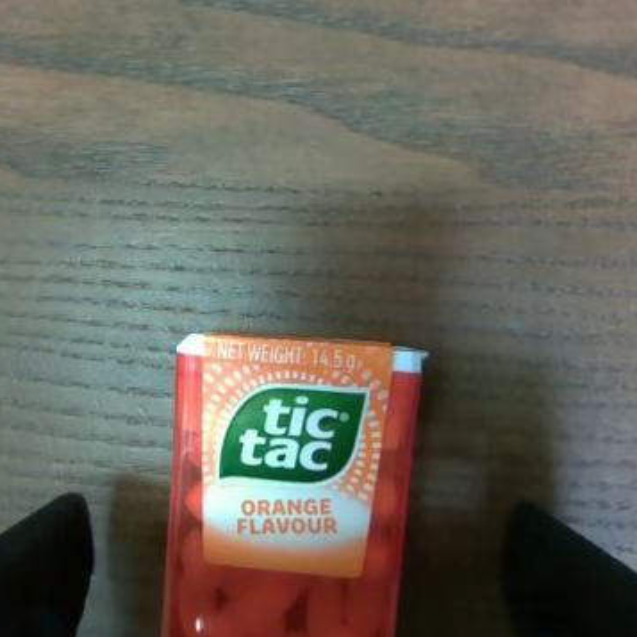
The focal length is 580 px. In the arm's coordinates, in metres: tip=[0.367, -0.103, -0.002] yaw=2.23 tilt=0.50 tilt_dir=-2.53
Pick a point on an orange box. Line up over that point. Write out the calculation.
Orange box: pixel (293, 430)
Going straight down, the gripper lands at: (285, 536)
Gap right in the picture ≈ 0.001 m
Gap up in the picture ≈ 0.019 m
Picture right, in the arm's axes = (cos(yaw), sin(yaw)) = (cos(2.23), sin(2.23)) = (-0.612, 0.790)
Picture up, in the arm's axes = (-sin(yaw), cos(yaw)) = (-0.790, -0.612)
Move = gap right * picture right + gap up * picture up = 0.001 * (-0.612, 0.790) + 0.019 * (-0.790, -0.612) = (-0.016, -0.011) m
Target = tip + move = (0.367, -0.103) + (-0.016, -0.011) = (0.351, -0.114) m
Length of the move = sqrt((-0.016)^2 + (-0.011)^2) = 0.019 m
Lined up to begin with (within 0.02 m)? 0.019 < 0.02, so yes
